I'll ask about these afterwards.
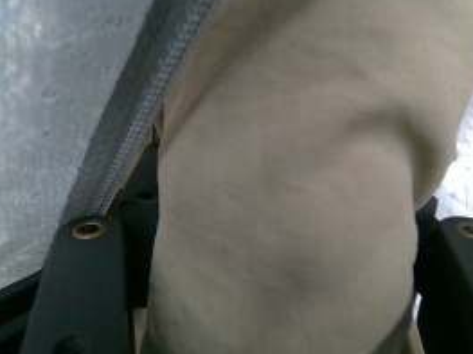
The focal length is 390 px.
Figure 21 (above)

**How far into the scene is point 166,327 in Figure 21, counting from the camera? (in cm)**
The depth is 6.7 cm.

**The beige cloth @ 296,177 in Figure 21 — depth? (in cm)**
The depth is 6.4 cm.

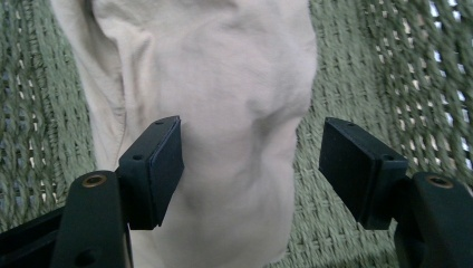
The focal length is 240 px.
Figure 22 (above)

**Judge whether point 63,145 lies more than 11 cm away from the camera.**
Yes.

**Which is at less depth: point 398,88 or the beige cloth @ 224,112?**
It looks like the beige cloth @ 224,112 is nearer.

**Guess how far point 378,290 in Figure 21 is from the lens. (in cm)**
About 6.4 cm from the camera.

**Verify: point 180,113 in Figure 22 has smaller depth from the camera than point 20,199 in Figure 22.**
Yes.

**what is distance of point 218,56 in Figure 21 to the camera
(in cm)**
6.8 cm or so.

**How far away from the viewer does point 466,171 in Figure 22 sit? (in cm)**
It's about 13.2 cm away.

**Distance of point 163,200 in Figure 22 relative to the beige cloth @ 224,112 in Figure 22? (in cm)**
Just about 4.9 cm.

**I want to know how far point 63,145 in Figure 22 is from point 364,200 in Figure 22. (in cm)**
The distance is about 19.7 cm.

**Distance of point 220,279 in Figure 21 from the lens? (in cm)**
The depth is 6.6 cm.

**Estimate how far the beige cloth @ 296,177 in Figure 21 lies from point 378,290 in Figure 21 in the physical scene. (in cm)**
Around 2.3 cm.

